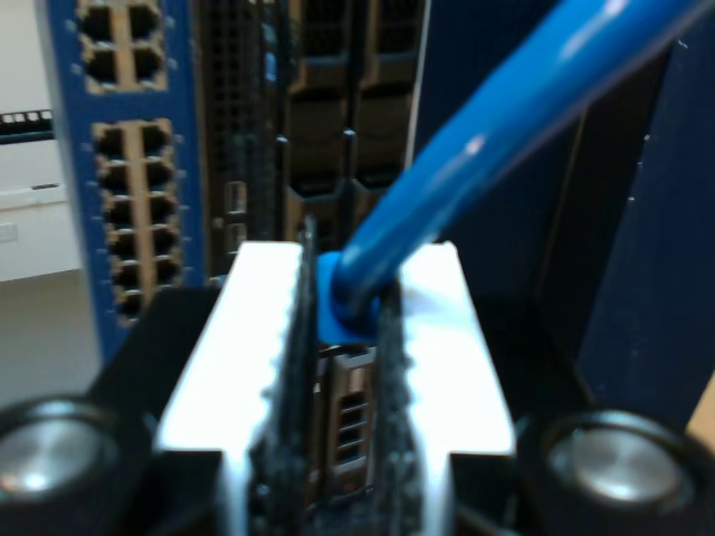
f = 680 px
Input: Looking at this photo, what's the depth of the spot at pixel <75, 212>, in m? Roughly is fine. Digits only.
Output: 0.26
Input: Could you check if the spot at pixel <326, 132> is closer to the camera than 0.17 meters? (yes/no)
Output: no
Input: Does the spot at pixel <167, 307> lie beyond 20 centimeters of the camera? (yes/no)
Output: no
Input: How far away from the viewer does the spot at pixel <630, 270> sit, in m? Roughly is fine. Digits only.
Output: 0.37
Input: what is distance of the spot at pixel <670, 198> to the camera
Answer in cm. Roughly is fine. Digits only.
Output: 34
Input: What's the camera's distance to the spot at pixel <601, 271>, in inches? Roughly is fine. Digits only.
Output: 15
